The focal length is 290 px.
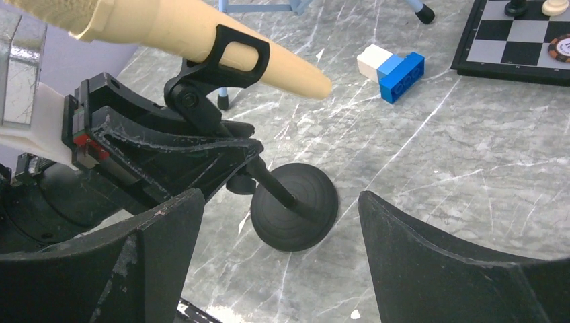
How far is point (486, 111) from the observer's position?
0.347m

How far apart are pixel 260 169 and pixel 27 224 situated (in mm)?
168

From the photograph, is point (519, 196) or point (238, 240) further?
point (238, 240)

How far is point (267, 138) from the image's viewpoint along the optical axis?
0.447 meters

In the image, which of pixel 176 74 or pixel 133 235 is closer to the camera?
pixel 133 235

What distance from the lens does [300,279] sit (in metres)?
0.335

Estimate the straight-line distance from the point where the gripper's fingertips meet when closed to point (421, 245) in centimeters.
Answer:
8.2

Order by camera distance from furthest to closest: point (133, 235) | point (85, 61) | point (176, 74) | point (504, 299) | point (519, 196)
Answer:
1. point (85, 61)
2. point (176, 74)
3. point (519, 196)
4. point (133, 235)
5. point (504, 299)

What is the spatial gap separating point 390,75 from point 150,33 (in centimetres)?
31.5

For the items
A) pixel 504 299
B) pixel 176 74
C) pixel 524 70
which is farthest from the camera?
pixel 176 74

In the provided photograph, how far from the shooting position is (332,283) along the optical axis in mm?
321

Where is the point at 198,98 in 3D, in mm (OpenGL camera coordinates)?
(-60, 40, -189)

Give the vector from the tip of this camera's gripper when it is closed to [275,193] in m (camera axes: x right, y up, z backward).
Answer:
(-0.011, -0.018, -0.172)

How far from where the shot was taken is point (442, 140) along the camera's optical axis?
350mm

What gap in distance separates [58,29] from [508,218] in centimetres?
84.7

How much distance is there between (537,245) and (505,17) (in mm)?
285

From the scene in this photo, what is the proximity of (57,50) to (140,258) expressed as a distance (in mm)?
741

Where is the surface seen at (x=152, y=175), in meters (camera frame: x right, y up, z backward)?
(-0.090, -0.010, -0.189)

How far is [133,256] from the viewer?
0.085 metres

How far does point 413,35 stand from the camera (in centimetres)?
43.7

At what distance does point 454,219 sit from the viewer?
12.07 inches

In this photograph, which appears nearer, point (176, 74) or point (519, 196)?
point (519, 196)

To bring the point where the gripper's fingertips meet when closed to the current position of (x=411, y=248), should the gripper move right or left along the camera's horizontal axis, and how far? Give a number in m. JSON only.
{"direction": "right", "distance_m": 0.041}

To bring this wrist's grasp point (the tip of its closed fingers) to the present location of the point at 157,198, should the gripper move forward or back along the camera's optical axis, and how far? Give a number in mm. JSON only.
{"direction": "forward", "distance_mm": 48}

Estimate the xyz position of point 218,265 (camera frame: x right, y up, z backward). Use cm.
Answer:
(-9.4, -13.7, -38.0)

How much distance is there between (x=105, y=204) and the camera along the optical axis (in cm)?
19.1

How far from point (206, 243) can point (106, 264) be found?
13.62 inches
